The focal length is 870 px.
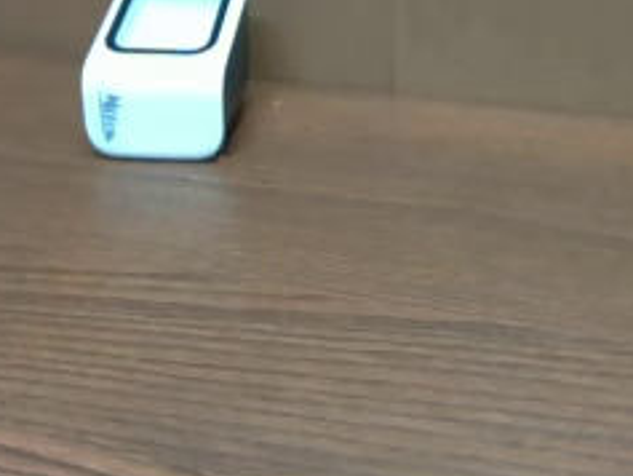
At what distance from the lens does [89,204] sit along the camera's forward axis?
0.52m

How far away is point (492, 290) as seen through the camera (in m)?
0.43

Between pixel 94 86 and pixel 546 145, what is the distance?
0.29m

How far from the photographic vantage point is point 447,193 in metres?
0.52

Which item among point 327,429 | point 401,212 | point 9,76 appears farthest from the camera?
point 9,76

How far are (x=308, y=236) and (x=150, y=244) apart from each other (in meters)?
0.08

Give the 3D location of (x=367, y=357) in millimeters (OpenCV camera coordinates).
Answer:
(24, 53, 391)

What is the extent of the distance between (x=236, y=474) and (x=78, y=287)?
15.4 centimetres

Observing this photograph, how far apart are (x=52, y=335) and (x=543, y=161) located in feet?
1.02

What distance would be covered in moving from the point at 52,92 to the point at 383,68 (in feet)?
0.81

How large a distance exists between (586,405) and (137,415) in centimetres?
18.6

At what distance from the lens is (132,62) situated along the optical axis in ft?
1.78

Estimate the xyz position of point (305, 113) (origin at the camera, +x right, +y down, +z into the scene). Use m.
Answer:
(-0.006, -0.089, 0.617)

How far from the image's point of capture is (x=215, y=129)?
54.4 cm

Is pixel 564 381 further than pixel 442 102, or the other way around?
pixel 442 102

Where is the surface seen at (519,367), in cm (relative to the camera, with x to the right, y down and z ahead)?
(9.1, 5.7, 38.0)

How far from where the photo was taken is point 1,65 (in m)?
0.72

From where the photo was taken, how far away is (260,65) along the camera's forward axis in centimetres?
67.4

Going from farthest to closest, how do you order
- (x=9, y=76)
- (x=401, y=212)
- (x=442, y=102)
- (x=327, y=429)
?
(x=9, y=76), (x=442, y=102), (x=401, y=212), (x=327, y=429)

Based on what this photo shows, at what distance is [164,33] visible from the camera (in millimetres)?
556

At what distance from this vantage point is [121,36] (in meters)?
0.56

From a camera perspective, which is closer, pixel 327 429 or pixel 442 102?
pixel 327 429
